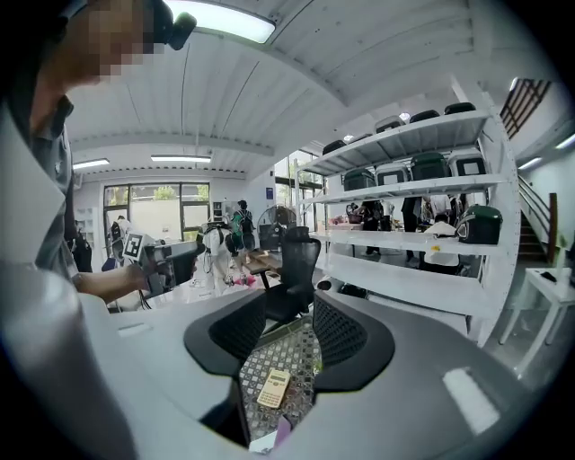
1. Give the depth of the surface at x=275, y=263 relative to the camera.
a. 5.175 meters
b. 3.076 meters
b.
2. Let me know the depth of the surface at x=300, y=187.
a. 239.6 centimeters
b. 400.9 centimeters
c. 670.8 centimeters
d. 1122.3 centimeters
c.
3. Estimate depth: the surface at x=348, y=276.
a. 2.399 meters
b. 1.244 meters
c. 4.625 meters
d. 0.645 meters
b.
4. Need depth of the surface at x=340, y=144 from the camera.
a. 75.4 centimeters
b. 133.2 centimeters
b.
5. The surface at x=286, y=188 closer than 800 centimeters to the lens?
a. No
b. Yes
b.
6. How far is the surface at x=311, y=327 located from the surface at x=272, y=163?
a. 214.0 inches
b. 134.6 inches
b.
